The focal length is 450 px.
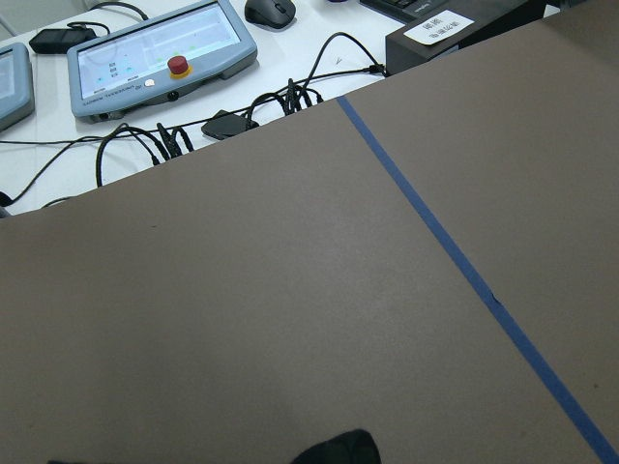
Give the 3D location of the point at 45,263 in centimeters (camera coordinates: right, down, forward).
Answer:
(-23.4, 2.9, 39.4)

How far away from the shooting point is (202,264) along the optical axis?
0.369m

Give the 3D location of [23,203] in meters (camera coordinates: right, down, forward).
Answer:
(-0.393, -0.037, 0.611)

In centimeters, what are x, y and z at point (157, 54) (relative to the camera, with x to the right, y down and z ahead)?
(-25.1, -28.8, 73.1)

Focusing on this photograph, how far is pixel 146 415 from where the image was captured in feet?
0.985

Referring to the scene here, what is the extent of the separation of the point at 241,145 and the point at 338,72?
0.298 m

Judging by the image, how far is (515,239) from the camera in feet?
1.114

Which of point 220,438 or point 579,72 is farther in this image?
point 579,72

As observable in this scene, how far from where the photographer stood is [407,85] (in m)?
0.469

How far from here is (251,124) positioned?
61.9 cm

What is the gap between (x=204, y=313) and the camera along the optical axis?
341 millimetres

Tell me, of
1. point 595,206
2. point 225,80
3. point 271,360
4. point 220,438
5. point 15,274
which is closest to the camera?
point 220,438

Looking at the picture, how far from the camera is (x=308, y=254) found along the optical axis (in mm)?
360

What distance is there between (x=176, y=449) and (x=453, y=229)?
0.252 m

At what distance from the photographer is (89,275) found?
0.379 m

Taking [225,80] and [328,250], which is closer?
[328,250]

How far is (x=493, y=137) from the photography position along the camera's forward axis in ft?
1.331

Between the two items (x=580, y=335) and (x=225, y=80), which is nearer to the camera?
(x=580, y=335)

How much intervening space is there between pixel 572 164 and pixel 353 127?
19.5cm

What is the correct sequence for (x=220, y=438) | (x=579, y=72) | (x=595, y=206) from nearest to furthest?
(x=220, y=438) < (x=595, y=206) < (x=579, y=72)

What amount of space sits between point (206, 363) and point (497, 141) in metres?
0.310

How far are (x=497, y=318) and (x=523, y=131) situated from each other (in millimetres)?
191

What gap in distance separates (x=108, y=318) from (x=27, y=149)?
473 millimetres
